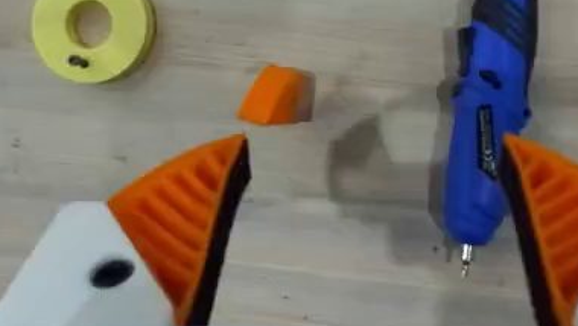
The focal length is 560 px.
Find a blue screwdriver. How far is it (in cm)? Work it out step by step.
Location: (498, 37)
Edge pixels: (454, 111), (528, 118)
Apparent size = √((528 − 454)² + (118 − 111)²) = 74 px
Actual size ≈ 5.0 cm
Depth = focal length × actual size / apparent size = 560 × 5.0 / 74 = 37.8 cm
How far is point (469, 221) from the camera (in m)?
0.371
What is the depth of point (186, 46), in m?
0.425
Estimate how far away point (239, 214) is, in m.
0.421
